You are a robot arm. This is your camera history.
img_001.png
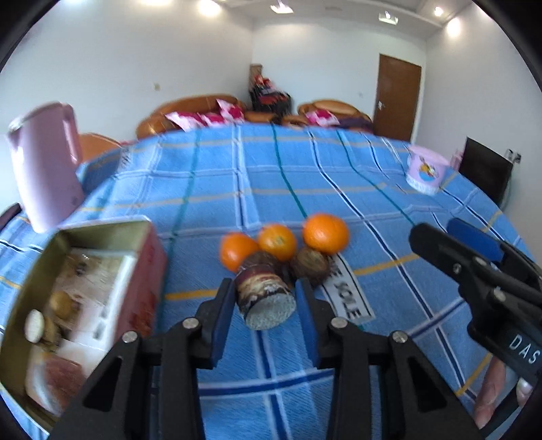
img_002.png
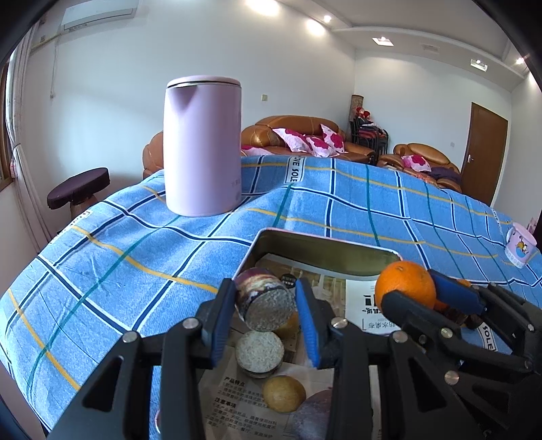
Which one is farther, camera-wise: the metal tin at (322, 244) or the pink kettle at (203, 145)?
The pink kettle
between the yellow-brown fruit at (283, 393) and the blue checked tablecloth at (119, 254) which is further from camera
The blue checked tablecloth
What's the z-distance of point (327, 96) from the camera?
Around 297.7 cm
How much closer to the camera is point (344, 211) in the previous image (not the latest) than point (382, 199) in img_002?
9.8 cm
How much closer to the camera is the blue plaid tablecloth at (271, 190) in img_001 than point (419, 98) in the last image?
217.9 cm
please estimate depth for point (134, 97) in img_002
Around 134.9 cm
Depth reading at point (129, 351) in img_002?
Around 5.4 cm
